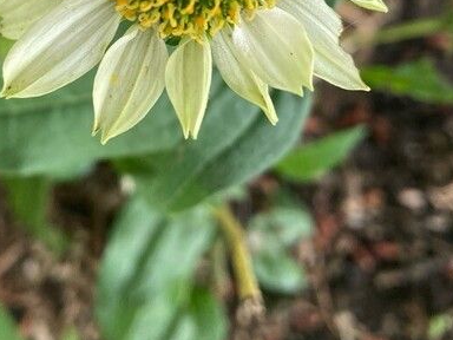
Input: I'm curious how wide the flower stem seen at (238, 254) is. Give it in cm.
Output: 0.4 cm
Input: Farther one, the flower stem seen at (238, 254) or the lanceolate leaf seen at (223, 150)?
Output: the flower stem
